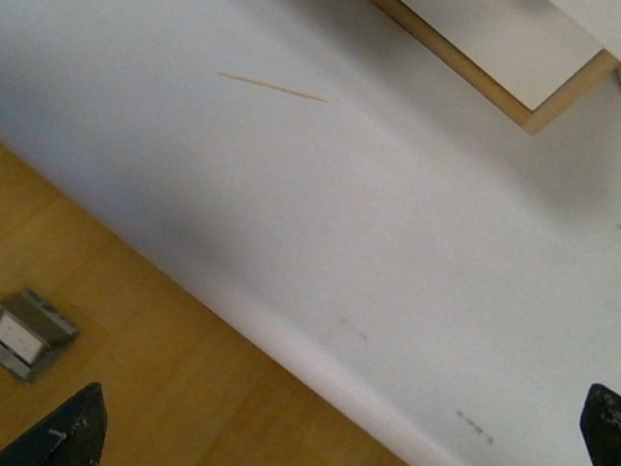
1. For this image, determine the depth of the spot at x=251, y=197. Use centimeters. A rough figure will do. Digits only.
26
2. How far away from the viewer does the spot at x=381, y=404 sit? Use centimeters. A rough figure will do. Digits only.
23
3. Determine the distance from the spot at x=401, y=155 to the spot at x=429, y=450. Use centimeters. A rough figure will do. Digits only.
15
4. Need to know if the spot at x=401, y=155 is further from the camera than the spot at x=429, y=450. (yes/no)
Yes
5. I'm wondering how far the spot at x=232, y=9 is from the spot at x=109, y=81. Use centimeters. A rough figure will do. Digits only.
9
